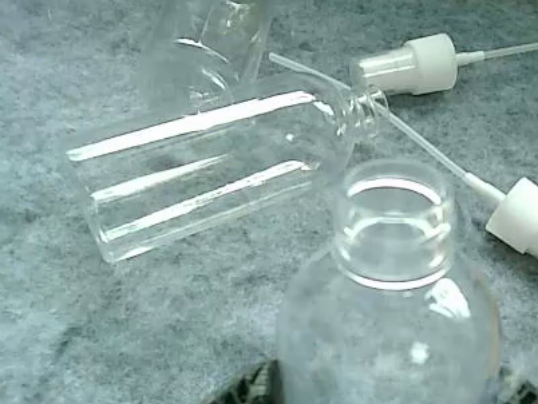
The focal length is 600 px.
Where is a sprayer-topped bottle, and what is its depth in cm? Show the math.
Position in the image: (204, 51)
Edges: (163, 11), (265, 39)
Apparent size = √((265 - 163)² + (39 - 11)²) = 106 px
Actual size ≈ 5.0 cm
Depth = focal length · actual size / apparent size = 600 · 5.0 / 106 = 28.3 cm
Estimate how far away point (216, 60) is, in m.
0.268
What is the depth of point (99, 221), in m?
0.215
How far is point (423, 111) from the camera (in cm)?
26.4
